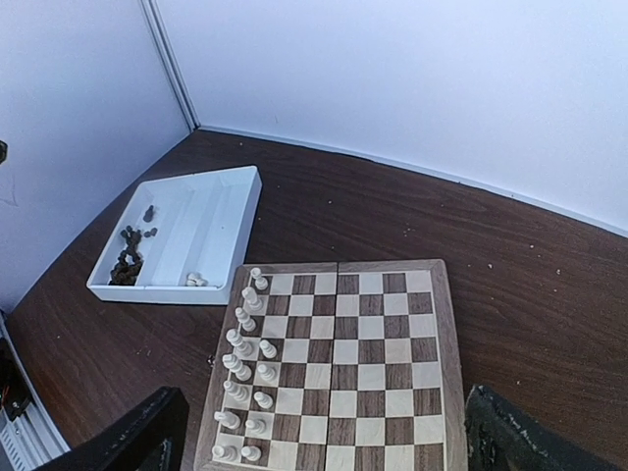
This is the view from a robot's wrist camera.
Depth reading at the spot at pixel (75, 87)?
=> Approx. 56 cm
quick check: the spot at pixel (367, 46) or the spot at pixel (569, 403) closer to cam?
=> The spot at pixel (569, 403)
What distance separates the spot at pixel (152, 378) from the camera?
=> Approx. 39 cm
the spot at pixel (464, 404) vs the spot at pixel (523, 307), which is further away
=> The spot at pixel (523, 307)
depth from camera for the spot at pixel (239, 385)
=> Approx. 33 cm
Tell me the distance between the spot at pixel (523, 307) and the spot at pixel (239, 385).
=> Approx. 37 cm
